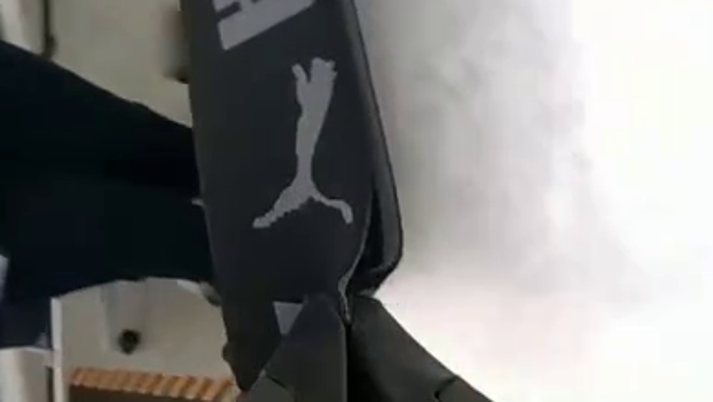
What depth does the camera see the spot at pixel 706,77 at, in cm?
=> Around 26.1 cm.
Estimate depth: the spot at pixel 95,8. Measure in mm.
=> The depth is 1860 mm.
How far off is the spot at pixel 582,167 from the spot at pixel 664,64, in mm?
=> 52 mm
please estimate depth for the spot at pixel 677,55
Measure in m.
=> 0.266 m or so.
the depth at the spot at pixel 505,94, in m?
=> 0.299 m, roughly.
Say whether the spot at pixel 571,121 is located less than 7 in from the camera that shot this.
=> Nope
